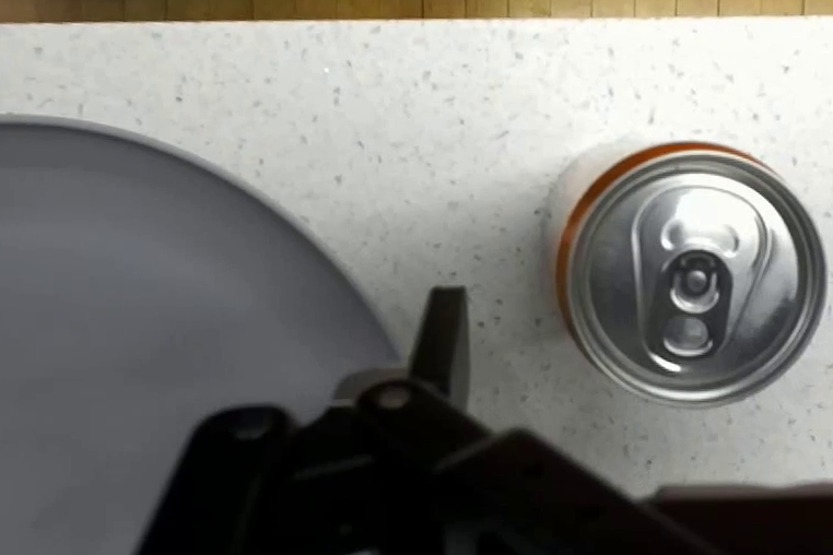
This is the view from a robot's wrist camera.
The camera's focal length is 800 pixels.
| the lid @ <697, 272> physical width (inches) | 2.1 |
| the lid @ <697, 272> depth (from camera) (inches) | 6.4 |
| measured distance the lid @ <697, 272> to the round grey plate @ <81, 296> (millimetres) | 208 |
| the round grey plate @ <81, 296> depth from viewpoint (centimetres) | 26.3 |
